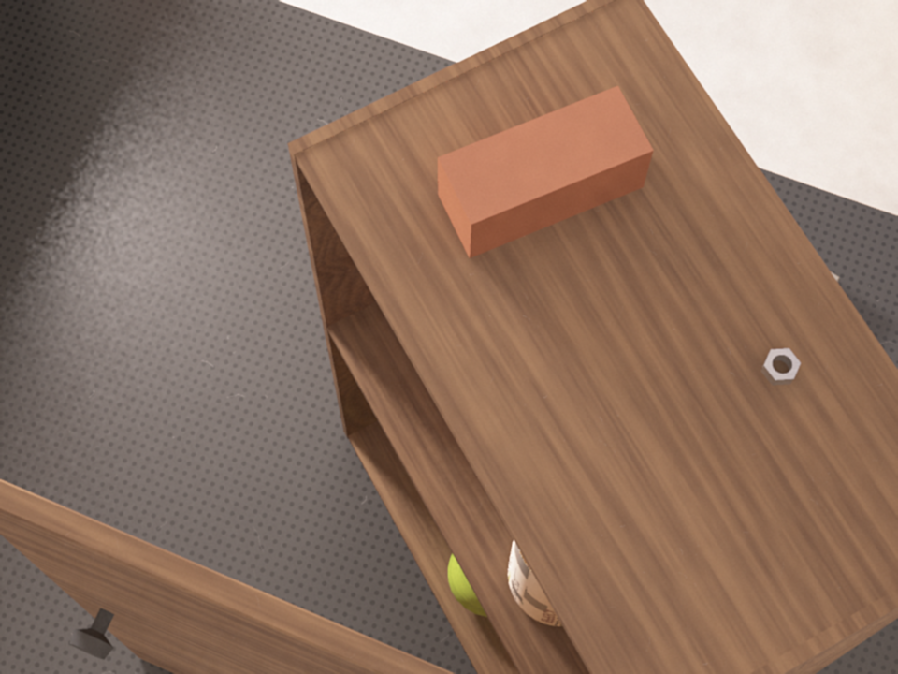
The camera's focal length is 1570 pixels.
As far as I can tell, the block at (543, 171) is 783 mm from the camera.
The Euclidean distance from the nut at (784, 358) to the block at (543, 171) measures 153 mm.
Between point (892, 227) and point (643, 315), the lens is nearest to point (643, 315).
